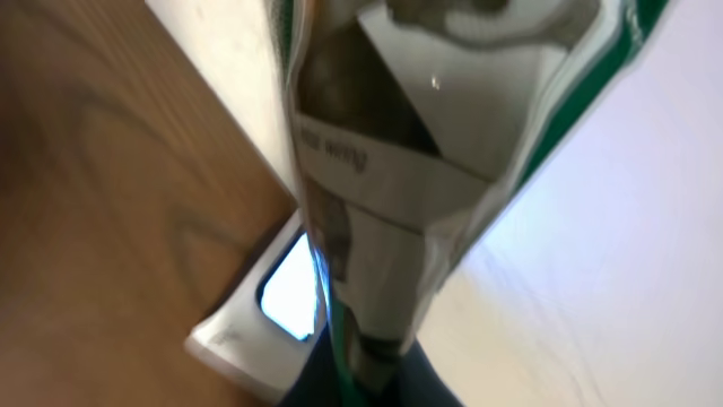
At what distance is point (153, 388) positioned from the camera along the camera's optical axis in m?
0.237

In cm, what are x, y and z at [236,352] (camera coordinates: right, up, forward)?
(-8.3, -10.2, 24.9)

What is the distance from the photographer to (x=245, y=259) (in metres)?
0.310

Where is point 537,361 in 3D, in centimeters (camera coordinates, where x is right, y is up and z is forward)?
(15.8, -14.1, 32.2)

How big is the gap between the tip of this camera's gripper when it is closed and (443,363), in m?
0.343

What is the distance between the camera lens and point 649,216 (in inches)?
8.64

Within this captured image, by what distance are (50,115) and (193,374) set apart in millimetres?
205

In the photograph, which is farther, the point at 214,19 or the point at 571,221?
the point at 214,19

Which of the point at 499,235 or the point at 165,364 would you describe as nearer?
the point at 165,364

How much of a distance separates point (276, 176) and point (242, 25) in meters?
0.144

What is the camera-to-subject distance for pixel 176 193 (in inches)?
11.43

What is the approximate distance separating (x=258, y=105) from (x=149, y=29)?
0.366ft

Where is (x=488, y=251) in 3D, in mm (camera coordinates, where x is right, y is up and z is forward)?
(104, -40, 293)

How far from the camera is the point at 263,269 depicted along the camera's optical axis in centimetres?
24.1

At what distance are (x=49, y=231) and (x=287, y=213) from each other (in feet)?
0.588

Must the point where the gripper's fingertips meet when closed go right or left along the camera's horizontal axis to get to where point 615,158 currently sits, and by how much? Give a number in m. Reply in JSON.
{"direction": "right", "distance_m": 0.153}

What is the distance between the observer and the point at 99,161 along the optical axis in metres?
0.262

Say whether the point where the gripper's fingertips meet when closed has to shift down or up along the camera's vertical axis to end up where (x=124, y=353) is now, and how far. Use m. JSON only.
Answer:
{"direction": "down", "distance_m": 0.062}

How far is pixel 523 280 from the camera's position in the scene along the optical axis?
28.8 centimetres

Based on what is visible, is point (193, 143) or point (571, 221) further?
point (193, 143)

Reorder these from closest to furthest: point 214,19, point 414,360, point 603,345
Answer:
point 414,360
point 603,345
point 214,19

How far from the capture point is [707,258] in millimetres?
214

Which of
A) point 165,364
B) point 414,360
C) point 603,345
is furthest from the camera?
point 603,345

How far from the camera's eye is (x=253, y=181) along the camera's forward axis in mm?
342

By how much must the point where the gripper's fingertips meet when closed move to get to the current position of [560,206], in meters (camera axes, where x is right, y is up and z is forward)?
(0.136, 0.032, 0.150)

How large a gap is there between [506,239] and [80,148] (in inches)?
12.46

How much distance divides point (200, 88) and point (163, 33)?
2.33 inches
